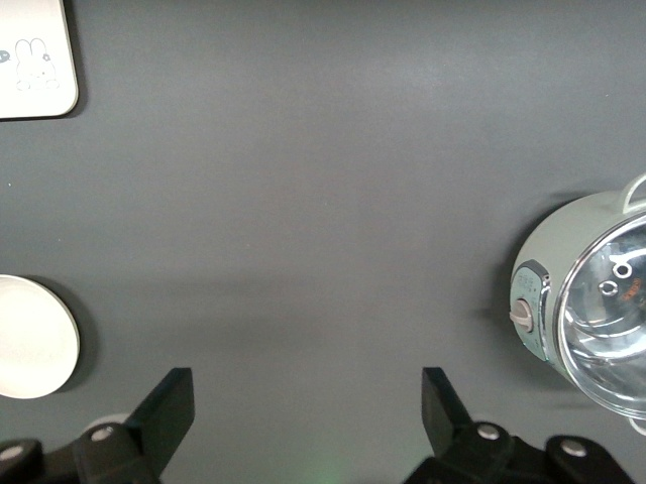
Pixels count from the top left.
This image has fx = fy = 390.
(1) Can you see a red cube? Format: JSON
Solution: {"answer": false}
